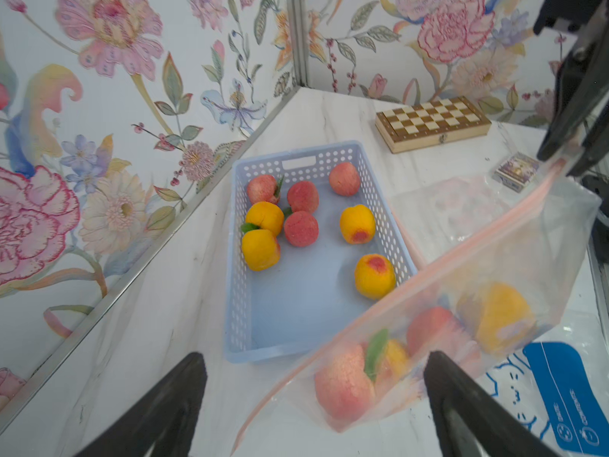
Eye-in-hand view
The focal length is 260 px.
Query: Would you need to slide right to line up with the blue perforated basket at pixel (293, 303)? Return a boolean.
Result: false
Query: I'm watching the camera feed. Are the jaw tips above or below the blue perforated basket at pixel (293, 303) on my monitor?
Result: below
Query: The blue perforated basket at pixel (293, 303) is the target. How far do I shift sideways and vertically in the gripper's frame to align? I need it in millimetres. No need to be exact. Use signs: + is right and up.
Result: (-36, -199)
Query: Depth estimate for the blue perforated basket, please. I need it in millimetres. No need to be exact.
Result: 402
